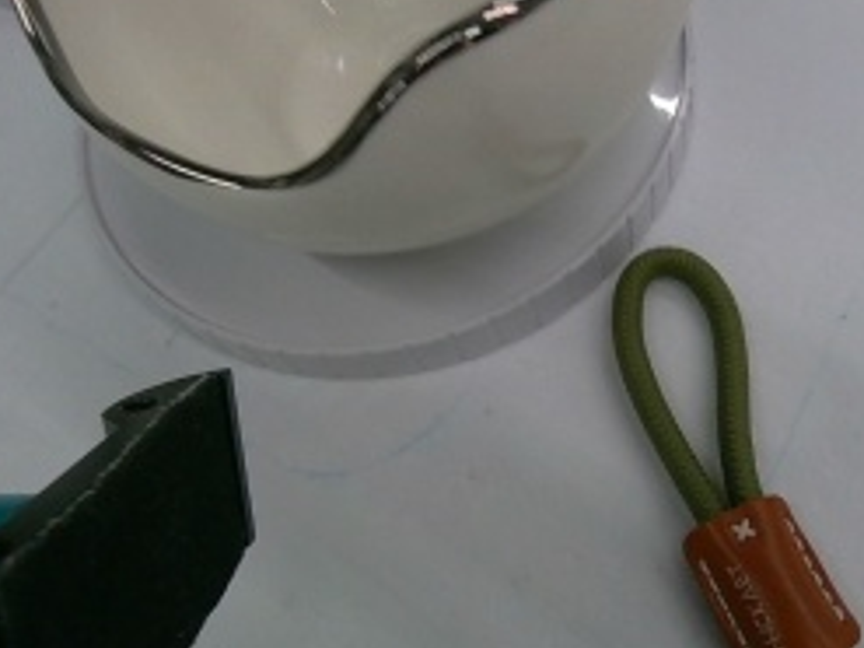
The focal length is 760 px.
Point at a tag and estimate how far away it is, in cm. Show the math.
Pixel: (788, 625)
Opposite edges: (726, 633), (830, 581)
Span in pixels = sqrt((830 - 726)^2 + (633 - 581)^2) = 116 px
Actual span: about 2.3 cm
Depth = focal length * actual span / span in pixels = 760 * 2.3 / 116 = 15.1 cm
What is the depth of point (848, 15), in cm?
21.1
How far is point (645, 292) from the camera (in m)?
0.19
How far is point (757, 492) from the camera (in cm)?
16.2
